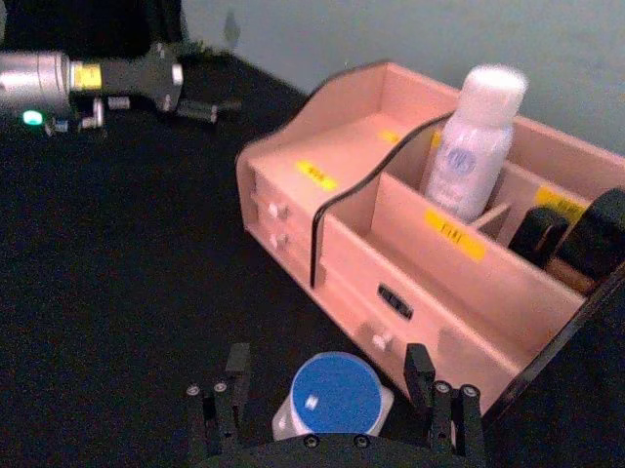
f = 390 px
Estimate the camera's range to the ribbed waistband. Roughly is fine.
I can't find the ribbed waistband in this picture.

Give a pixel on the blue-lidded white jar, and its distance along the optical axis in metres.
(x=332, y=398), 0.22 m

